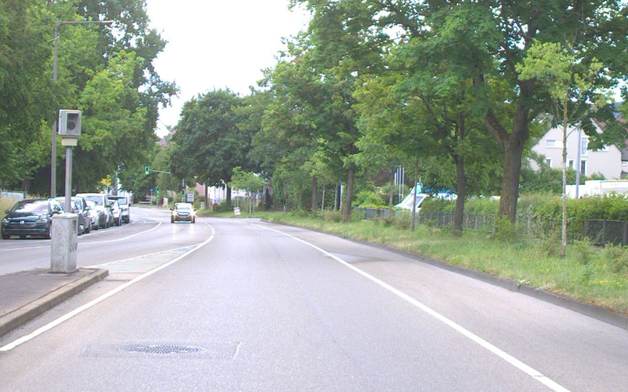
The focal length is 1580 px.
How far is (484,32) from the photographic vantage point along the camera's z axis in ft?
124

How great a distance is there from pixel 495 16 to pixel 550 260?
9.43 meters

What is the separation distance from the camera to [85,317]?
740 inches

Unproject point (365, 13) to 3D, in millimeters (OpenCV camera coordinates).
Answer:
(1437, -5074, 44280)

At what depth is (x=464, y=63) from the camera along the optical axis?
3869 centimetres

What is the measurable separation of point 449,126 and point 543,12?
887cm

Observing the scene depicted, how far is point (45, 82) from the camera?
67.4 metres

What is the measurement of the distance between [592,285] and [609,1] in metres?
21.5

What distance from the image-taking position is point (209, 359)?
567 inches

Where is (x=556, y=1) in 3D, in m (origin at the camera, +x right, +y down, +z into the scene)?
(5.85, -4.67, 38.16)

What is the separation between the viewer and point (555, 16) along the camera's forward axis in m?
40.3

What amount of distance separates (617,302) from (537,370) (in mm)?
6859

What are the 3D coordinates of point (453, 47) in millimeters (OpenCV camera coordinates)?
(3484, -3688, 39450)

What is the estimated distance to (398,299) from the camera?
23088 mm

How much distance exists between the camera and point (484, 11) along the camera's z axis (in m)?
38.0

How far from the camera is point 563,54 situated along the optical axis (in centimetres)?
3194

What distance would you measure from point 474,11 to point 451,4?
240 inches

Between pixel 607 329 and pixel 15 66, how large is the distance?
49642 mm
